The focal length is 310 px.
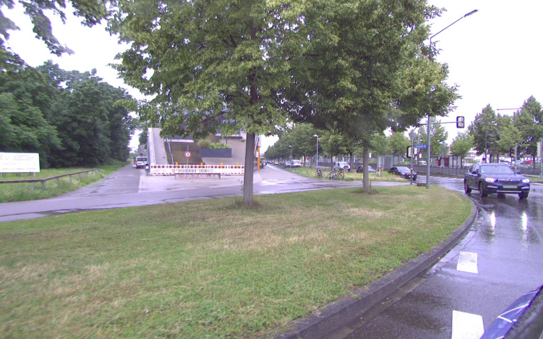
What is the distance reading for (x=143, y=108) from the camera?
9040mm

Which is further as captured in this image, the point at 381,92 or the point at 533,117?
the point at 533,117

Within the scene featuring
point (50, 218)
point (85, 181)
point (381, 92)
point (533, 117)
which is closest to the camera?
point (50, 218)

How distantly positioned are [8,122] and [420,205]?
43.3 m

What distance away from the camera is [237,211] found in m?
10.1

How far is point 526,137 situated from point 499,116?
1044 cm

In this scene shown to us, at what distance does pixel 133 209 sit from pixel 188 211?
1704 mm

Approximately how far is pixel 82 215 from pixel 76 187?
31.4ft

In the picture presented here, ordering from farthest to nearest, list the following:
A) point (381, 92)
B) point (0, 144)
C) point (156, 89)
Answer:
point (0, 144)
point (156, 89)
point (381, 92)

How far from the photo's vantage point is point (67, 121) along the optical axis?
46.2 meters

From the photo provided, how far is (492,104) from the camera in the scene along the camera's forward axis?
65.9 meters

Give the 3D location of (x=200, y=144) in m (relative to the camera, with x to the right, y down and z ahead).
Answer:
(-8.69, -2.90, 38.06)

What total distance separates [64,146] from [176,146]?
20396 mm

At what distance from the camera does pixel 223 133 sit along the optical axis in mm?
7669

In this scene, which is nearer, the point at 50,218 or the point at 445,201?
the point at 50,218

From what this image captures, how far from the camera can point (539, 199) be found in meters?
14.6

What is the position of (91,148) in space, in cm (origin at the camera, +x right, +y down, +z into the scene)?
(-3355, -379, 5663)

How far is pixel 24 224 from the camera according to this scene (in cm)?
731

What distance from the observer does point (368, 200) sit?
13.8 m

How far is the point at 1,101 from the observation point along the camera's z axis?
30.8 metres

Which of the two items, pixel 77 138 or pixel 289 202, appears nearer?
pixel 289 202

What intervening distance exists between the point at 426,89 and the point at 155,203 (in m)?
11.5

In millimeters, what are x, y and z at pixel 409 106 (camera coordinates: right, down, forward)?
(6139, -2726, 14269)
